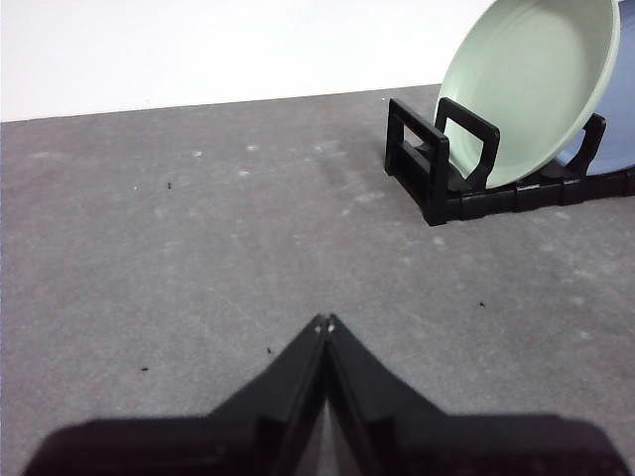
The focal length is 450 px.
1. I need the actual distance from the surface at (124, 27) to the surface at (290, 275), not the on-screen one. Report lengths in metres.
Roughly 0.476 m in a straight line.
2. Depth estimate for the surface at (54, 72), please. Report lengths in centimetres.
It's roughly 60.9 cm from the lens.
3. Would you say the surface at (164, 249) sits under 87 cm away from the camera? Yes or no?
Yes
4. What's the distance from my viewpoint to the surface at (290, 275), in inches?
It's 13.2 in away.
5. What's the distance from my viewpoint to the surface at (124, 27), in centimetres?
Around 60.4 cm.
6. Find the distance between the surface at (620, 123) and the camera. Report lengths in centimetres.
I'd say 41.6 cm.
